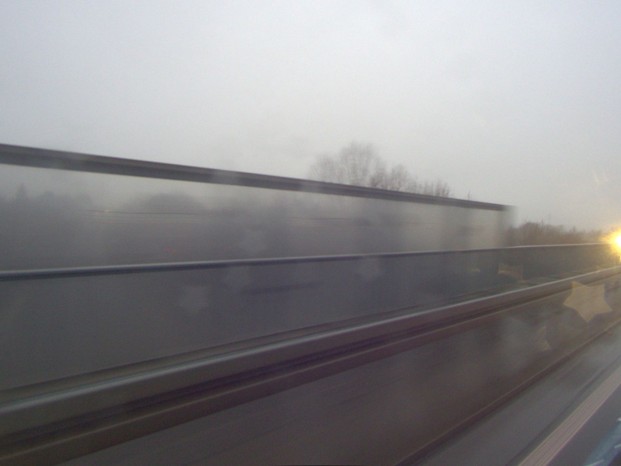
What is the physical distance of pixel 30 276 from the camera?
2660mm

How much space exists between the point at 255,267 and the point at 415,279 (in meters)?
2.76

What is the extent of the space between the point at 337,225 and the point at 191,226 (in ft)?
5.91

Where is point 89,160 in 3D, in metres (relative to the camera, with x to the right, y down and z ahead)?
(-1.69, -0.53, 2.99)

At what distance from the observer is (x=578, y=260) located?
35.4ft

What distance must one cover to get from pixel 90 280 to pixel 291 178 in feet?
7.08

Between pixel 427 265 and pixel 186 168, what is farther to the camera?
pixel 427 265

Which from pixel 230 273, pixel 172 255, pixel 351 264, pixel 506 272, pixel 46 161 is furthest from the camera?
pixel 506 272

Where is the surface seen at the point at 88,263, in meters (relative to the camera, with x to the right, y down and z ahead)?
(-1.67, 0.22, 2.95)

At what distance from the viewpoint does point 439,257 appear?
597cm

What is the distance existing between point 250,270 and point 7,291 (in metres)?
1.85

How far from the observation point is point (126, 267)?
296cm

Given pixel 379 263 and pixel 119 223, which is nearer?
pixel 119 223

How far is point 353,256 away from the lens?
455cm

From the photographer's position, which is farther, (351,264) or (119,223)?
(351,264)

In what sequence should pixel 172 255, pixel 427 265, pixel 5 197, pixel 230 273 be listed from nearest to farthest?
pixel 5 197 → pixel 172 255 → pixel 230 273 → pixel 427 265

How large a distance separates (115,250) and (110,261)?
97mm

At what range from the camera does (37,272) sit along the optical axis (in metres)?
2.66

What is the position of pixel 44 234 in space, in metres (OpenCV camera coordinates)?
(-1.93, 0.01, 2.85)

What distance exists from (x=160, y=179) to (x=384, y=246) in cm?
297

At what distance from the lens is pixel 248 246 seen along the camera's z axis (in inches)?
152

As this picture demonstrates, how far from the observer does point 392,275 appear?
512 centimetres

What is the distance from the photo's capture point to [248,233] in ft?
12.6
